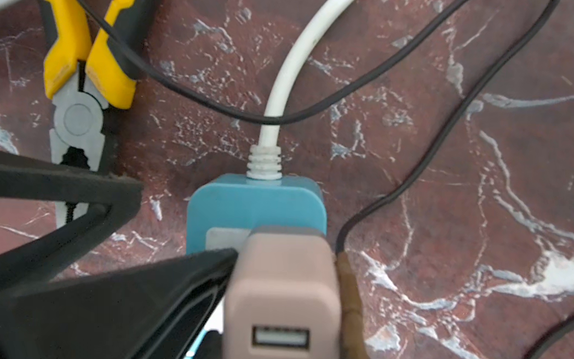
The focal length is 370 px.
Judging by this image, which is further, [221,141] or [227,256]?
[221,141]

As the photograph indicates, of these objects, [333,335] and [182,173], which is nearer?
[333,335]

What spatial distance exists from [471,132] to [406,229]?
0.045 meters

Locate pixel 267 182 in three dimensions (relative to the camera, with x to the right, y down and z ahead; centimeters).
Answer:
(-0.8, 0.0, 13.9)

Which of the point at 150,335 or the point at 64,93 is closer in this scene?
the point at 150,335

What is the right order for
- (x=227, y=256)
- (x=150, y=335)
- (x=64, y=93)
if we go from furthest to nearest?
(x=64, y=93)
(x=227, y=256)
(x=150, y=335)

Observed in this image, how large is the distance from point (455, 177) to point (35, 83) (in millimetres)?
186

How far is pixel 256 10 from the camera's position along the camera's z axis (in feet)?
0.496

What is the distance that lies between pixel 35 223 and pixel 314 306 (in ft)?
0.465

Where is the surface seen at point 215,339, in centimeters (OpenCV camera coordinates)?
(-1.7, 3.5, 9.2)

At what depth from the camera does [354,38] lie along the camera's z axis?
0.492ft

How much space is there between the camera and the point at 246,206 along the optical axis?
0.135m

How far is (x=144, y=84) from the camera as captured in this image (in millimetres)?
157

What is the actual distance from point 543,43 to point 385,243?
0.099 metres

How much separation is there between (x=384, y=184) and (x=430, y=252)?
3.2 centimetres

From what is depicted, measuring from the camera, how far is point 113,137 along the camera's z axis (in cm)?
14.9

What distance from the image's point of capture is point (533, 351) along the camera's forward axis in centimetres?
15.7

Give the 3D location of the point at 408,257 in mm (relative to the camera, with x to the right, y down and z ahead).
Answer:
(50, 29, 157)

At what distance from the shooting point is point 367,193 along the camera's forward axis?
0.155m

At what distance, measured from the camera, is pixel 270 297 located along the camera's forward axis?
0.086 meters

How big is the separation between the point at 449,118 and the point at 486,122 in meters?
0.015

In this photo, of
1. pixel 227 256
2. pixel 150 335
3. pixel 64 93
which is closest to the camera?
pixel 150 335

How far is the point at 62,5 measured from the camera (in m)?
0.141
